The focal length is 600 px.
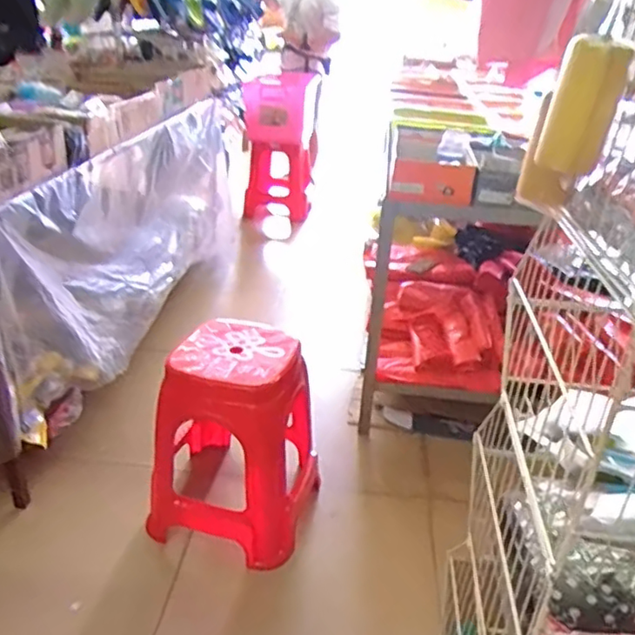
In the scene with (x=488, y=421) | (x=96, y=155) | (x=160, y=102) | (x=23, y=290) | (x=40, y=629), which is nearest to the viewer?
(x=488, y=421)

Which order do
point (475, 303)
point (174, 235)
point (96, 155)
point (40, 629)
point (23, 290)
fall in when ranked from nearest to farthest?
point (40, 629) < point (23, 290) < point (96, 155) < point (475, 303) < point (174, 235)

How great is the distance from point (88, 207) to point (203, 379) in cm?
69.5

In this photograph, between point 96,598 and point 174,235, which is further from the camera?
point 174,235

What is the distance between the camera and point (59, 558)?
1.45 m

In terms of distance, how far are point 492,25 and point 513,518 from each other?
1.62 m

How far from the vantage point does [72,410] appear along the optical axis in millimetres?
1933

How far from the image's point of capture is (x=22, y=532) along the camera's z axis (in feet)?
4.92

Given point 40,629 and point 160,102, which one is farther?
point 160,102

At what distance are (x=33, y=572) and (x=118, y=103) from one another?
1418 mm

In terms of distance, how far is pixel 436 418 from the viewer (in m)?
1.96

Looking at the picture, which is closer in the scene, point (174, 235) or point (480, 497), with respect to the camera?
point (480, 497)

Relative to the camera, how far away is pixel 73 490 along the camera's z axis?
164.6cm

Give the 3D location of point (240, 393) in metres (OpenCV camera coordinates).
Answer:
(-0.169, 0.167, 1.321)

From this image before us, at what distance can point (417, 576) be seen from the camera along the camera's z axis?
4.808ft

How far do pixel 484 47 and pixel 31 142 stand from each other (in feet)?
4.74

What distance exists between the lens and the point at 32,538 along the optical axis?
4.881ft

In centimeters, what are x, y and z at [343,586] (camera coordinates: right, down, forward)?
(6.2, 65.4, 146.1)

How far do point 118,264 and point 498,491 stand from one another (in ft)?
5.11

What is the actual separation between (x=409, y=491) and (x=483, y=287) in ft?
2.69

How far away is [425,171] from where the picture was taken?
152.0 cm

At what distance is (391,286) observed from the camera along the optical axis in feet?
7.11

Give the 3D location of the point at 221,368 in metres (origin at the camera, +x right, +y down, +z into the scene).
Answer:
(-0.219, 0.116, 1.369)
